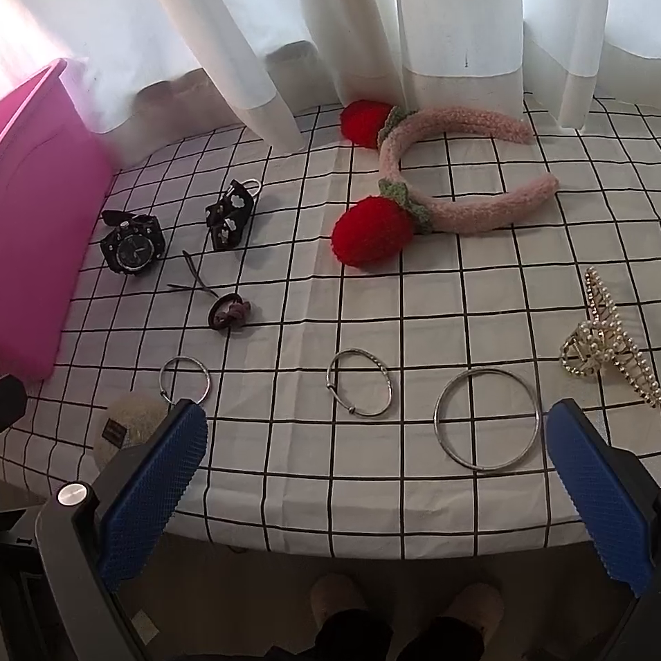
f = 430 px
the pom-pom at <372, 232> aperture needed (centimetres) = 6.4
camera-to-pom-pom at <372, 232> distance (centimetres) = 32.2
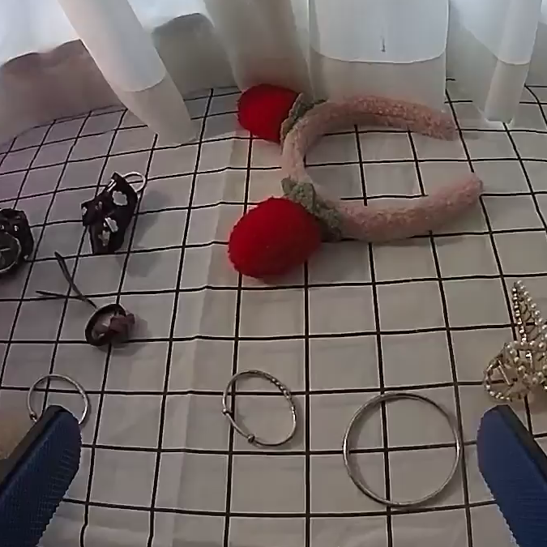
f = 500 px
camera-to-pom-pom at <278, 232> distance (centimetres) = 33.9
